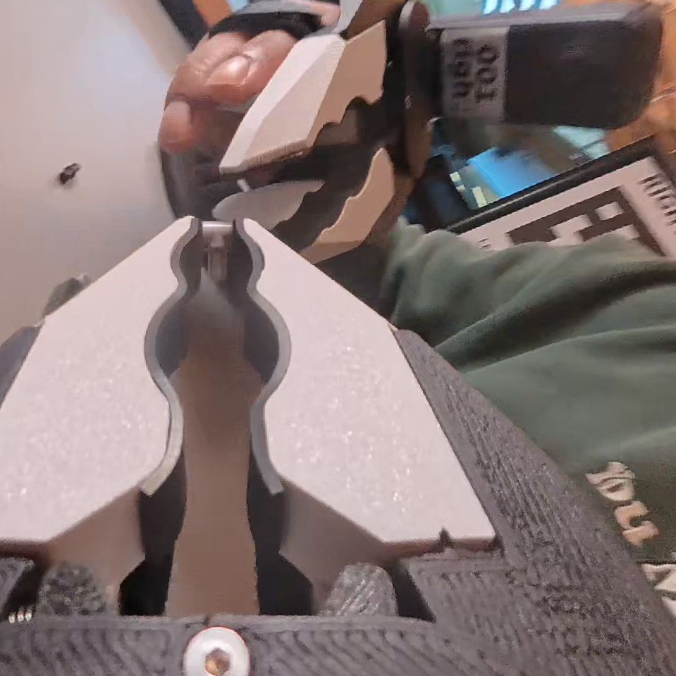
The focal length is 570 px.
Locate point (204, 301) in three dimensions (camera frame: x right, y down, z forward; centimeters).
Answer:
(-8.3, -2.4, 32.8)

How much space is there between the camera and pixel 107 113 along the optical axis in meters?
0.309

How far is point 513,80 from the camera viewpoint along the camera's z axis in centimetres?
24.6

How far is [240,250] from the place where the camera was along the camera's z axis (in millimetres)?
121

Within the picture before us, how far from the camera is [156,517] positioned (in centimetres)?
7.1

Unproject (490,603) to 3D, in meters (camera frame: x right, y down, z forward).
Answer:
(0.014, 0.027, 0.067)

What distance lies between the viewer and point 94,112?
0.291m

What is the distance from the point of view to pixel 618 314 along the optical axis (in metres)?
0.403

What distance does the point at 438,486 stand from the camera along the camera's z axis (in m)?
0.077

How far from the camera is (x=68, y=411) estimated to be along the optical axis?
0.075 meters

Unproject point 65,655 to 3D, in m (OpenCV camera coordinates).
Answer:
(-0.025, 0.028, 0.050)

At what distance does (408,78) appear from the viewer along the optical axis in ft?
0.744
